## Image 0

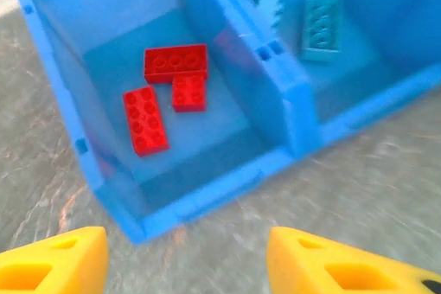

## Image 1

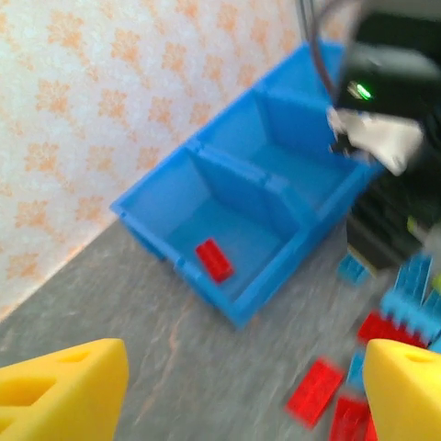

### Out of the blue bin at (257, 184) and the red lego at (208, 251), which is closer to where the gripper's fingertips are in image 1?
the blue bin

